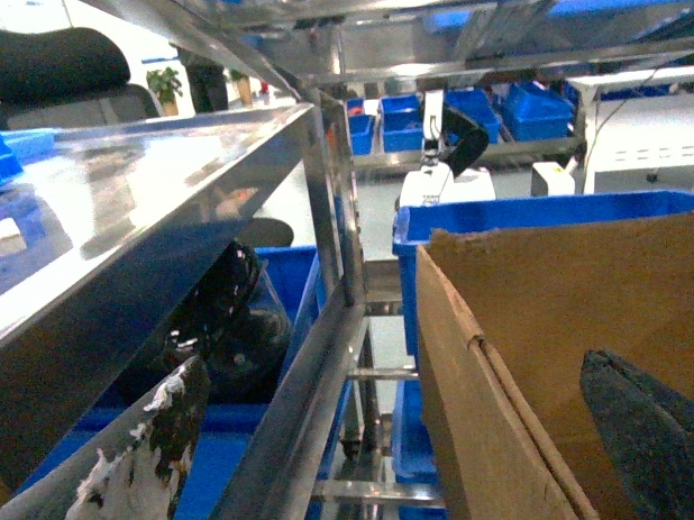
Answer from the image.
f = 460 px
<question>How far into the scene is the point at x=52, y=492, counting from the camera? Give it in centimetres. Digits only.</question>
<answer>6.3</answer>
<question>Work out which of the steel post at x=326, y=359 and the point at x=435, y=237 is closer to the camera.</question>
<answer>point at x=435, y=237</answer>
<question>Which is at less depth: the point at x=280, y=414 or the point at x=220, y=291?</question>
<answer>point at x=280, y=414</answer>
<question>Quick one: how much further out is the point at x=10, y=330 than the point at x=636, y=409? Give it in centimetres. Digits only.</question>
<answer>8.4</answer>
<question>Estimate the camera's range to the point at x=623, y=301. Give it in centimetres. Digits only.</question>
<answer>37.2</answer>
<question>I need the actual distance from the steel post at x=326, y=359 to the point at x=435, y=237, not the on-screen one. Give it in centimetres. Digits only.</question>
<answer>37.7</answer>
